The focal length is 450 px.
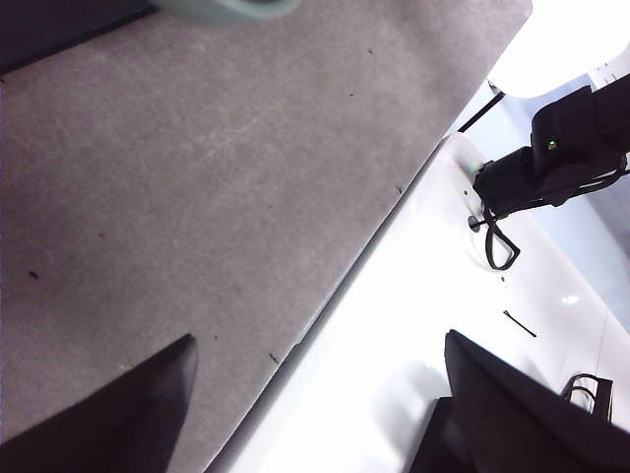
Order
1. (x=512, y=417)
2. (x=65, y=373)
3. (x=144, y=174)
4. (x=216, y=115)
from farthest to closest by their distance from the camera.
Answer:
1. (x=216, y=115)
2. (x=144, y=174)
3. (x=65, y=373)
4. (x=512, y=417)

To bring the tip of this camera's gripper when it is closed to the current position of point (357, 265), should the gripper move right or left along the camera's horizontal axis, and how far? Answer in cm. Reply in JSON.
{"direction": "right", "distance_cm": 3.0}

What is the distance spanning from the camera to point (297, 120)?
398mm

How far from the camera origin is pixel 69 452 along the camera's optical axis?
0.071 meters

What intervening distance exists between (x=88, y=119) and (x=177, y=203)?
7.6 centimetres

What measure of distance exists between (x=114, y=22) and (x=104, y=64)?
1.43 inches

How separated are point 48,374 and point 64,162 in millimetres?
126

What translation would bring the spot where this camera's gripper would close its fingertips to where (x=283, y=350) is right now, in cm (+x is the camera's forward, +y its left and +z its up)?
(20.1, 3.0, -5.2)

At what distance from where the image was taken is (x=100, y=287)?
0.880 ft

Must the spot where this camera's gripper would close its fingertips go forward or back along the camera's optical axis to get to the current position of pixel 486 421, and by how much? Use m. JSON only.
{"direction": "back", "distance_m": 0.027}

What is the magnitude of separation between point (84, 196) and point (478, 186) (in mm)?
408

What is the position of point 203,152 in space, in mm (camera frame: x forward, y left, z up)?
(334, 89, 63)

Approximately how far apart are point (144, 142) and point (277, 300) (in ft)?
0.477

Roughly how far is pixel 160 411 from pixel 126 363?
187 mm

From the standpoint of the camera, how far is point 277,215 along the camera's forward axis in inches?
14.00

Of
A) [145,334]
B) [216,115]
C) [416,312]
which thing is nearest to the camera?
[145,334]

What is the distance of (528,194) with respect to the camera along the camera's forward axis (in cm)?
46.9

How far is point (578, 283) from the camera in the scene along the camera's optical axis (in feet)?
1.957

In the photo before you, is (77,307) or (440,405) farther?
(440,405)

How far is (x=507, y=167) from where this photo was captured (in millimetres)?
488

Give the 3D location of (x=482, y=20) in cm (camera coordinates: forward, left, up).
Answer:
(66.8, -23.8, 32.2)

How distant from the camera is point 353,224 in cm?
40.0

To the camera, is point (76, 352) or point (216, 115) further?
point (216, 115)

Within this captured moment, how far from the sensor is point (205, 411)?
0.924ft

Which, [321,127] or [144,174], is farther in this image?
[321,127]

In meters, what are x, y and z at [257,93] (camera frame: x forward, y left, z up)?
(0.380, 0.055, 0.122)

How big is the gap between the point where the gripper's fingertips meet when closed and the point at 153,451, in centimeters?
4.9
